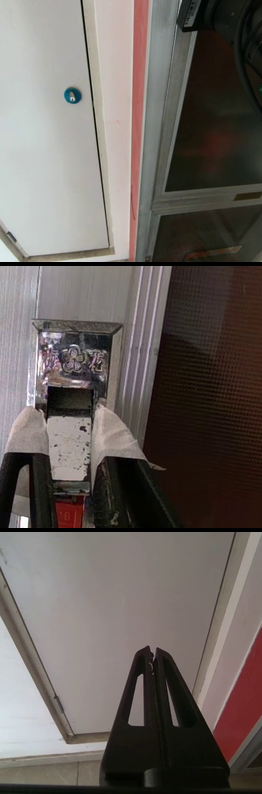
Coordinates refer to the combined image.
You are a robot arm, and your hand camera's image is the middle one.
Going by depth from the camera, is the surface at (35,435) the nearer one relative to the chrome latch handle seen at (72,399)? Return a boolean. True
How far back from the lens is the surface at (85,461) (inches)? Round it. ~5 in
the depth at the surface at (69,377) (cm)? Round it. ~14 cm
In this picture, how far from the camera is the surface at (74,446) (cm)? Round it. ~13 cm
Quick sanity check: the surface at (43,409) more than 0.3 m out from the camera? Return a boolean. False
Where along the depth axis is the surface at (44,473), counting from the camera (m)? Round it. ~0.10 m
